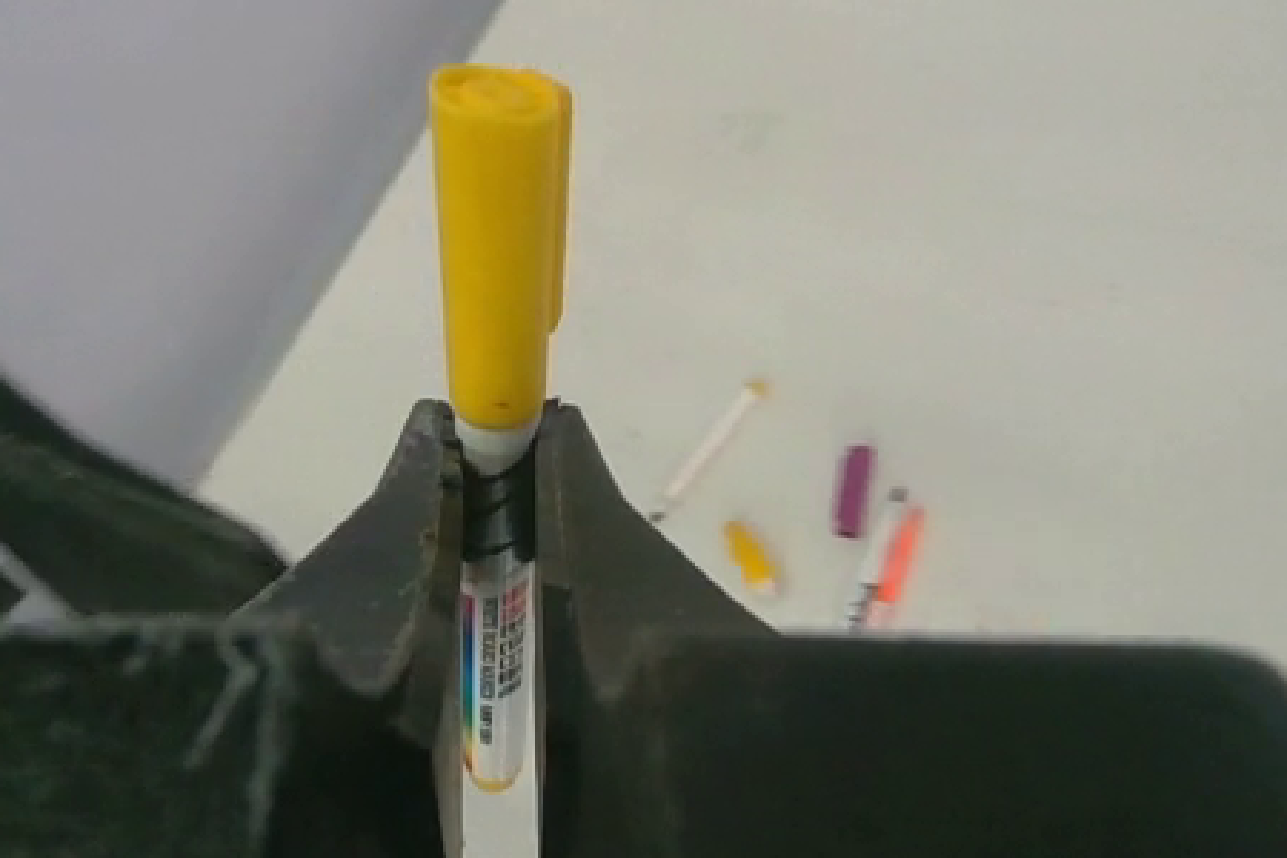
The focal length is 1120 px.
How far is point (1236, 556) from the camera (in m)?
0.41
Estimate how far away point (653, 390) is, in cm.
59.3
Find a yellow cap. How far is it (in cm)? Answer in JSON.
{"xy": [496, 118], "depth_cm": 9.5}
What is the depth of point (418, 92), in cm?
90.7
